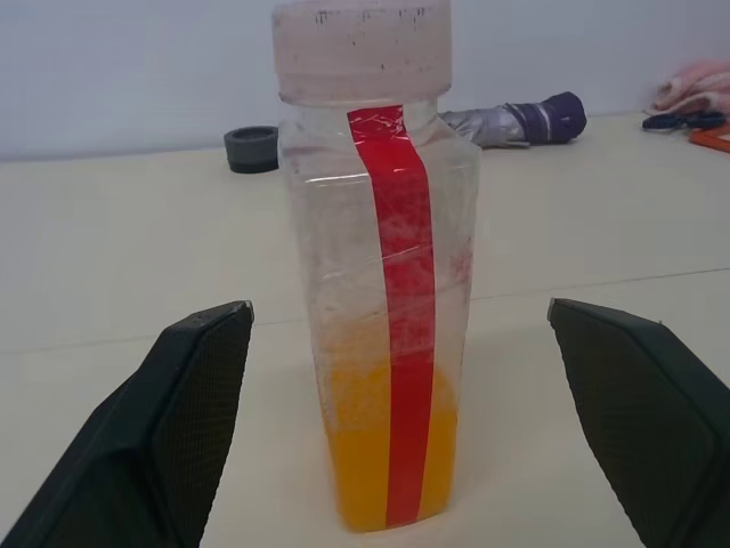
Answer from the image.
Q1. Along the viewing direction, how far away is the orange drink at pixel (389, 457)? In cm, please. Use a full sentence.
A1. The camera sees the orange drink at pixel (389, 457) at a depth of 13.7 cm.

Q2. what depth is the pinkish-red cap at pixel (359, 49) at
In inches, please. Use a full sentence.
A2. In camera coordinates, the pinkish-red cap at pixel (359, 49) has a depth of 3.5 in.

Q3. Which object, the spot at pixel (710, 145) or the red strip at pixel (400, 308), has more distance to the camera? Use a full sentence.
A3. Between the spot at pixel (710, 145) and the red strip at pixel (400, 308), the more distant from the lens is the spot at pixel (710, 145).

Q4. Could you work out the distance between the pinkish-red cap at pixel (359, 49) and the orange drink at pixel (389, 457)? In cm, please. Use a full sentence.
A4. A straight line from the pinkish-red cap at pixel (359, 49) to the orange drink at pixel (389, 457) would be 11.1 cm long.

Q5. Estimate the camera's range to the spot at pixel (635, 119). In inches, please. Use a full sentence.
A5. The spot at pixel (635, 119) lies at roughly 24.4 in from the camera.

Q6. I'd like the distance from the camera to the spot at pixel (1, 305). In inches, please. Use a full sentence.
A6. In camera coordinates, the spot at pixel (1, 305) has a depth of 11.6 in.

